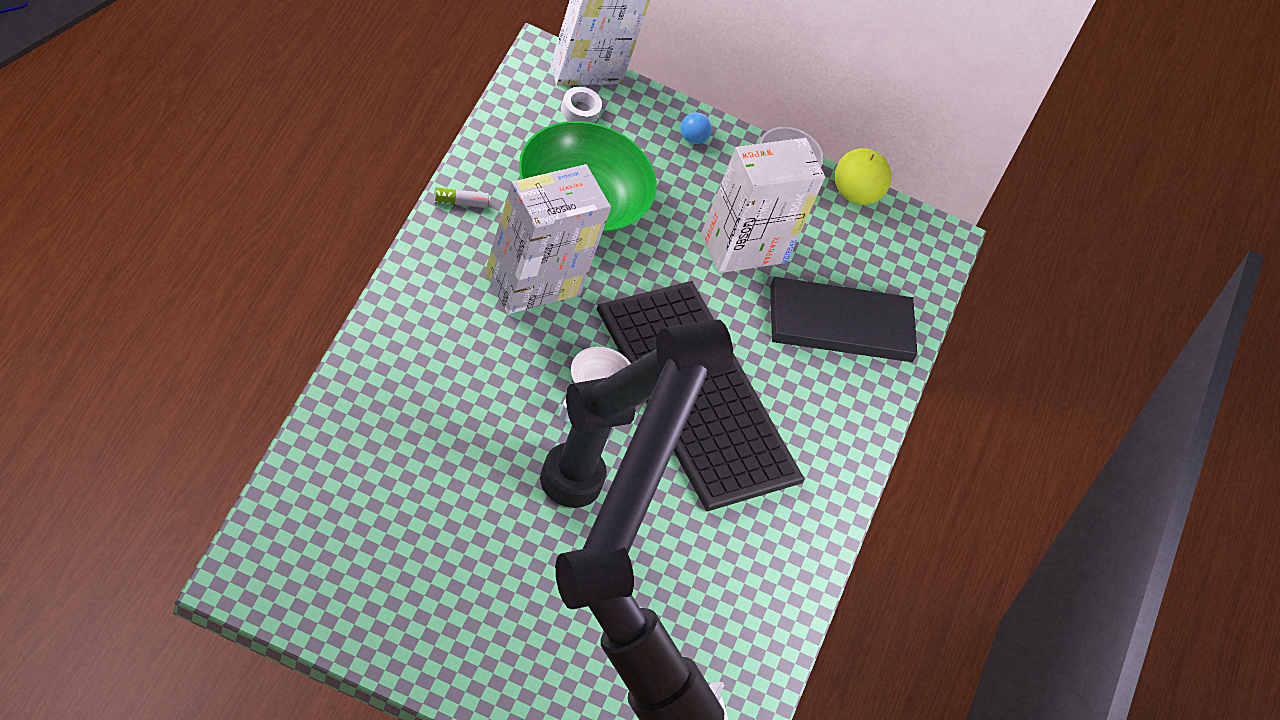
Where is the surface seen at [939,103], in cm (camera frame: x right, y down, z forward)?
(42.4, -36.3, 370.7)

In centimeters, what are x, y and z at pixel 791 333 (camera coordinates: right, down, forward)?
(18.3, -3.2, 316.8)

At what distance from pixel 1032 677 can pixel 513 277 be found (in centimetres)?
90.3

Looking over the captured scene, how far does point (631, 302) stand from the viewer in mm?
3143

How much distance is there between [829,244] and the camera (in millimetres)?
3293

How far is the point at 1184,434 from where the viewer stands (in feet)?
10.198

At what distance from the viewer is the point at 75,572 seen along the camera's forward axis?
3.655m

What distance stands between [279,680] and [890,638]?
0.917 metres

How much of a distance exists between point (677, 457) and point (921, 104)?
903 millimetres

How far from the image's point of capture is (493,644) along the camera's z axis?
9.327ft

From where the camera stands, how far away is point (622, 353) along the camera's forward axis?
10.198 feet

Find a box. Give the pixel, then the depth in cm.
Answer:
(547, 238), 301.1 cm

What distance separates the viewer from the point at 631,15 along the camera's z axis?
3263 millimetres

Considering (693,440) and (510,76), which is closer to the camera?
(693,440)

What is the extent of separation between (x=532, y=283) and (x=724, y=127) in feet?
1.407

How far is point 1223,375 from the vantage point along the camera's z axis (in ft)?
10.213

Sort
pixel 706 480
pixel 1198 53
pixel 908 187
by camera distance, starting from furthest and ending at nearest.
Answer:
pixel 1198 53 → pixel 908 187 → pixel 706 480

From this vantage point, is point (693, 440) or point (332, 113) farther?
point (332, 113)
